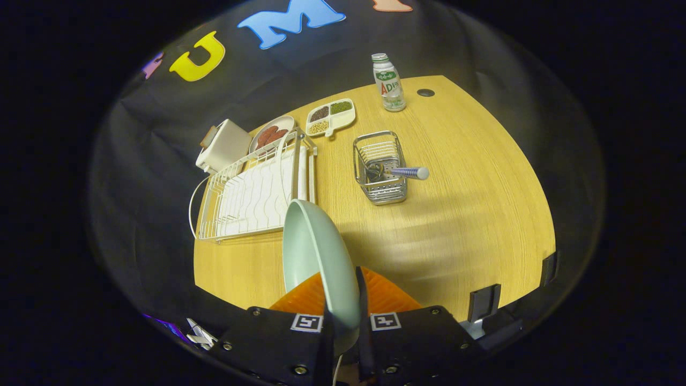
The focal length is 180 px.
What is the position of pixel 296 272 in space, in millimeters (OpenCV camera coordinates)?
(-74, 119, 225)

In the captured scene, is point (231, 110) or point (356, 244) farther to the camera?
point (231, 110)

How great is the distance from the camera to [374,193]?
0.959ft

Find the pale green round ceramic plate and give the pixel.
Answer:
(316, 257)

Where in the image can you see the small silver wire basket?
[379, 167]

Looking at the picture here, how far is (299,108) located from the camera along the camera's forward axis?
602 mm

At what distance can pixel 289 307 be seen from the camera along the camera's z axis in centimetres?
7.7

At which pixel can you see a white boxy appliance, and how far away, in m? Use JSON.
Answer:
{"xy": [224, 143], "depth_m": 0.459}

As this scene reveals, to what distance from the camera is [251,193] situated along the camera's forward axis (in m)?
0.46

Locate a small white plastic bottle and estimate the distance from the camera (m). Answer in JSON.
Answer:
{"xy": [389, 83], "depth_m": 0.315}

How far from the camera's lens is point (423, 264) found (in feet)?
0.80

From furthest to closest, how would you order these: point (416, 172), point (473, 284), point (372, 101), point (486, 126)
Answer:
point (372, 101)
point (486, 126)
point (473, 284)
point (416, 172)

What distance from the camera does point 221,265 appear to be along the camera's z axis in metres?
0.40

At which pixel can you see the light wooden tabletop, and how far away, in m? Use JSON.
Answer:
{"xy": [471, 177], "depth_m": 0.274}

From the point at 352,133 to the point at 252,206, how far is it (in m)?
0.35

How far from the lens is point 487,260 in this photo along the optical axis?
0.20 m

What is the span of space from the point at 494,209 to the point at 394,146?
23.1 cm

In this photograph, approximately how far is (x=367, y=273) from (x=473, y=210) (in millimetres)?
244

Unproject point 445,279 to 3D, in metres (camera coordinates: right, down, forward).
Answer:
(0.152, 0.142, 0.216)

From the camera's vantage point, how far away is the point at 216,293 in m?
0.36

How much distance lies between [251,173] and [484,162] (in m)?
0.62

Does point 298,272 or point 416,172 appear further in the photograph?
point 298,272
